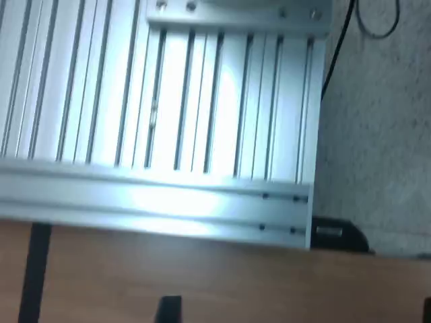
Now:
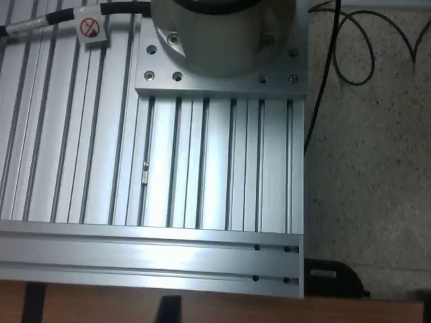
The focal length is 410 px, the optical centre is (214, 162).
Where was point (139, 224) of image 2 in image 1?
[146, 166]
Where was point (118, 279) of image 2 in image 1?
[124, 220]
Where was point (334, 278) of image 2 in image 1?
[340, 236]
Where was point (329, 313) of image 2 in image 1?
[336, 264]
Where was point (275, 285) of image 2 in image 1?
[282, 235]
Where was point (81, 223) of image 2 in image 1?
[88, 163]
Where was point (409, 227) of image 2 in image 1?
[419, 189]
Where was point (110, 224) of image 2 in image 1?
[116, 165]
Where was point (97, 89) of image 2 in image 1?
[105, 23]
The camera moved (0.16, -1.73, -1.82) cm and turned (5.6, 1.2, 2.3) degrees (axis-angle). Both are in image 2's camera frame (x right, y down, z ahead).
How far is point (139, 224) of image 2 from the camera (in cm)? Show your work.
Same point in image 1: (146, 166)
Lens distortion: small
Without the rotation = (146, 166) rotated by (-5.6, -1.2, -2.3) degrees = (138, 209)
Parallax in y = 209 − 224 = -15 px
Pixels from centre = 209 − 162 = 47 px
Depth = (focal length × move down − pixels from centre × move ahead) / parallax = (410 × (-1.73) − 47 × (-1.82)) / (-15) = (-709.3 − (-85.54)) / (-15) = -623.76 / (-15) = 41.6 cm
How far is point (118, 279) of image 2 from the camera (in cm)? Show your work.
Same point in image 1: (124, 220)
Lens distortion: small
Without the rotation = (124, 220) rotated by (-5.6, -1.2, -2.3) degrees = (116, 266)
Parallax in y = 266 − 279 = -13 px
Pixels from centre = 266 − 162 = 104 px
Depth = (focal length × move down − pixels from centre × move ahead) / parallax = (410 × (-1.73) − 104 × (-1.82)) / (-13) = (-709.3 − (-189.28)) / (-13) = -520.02 / (-13) = 40.0 cm
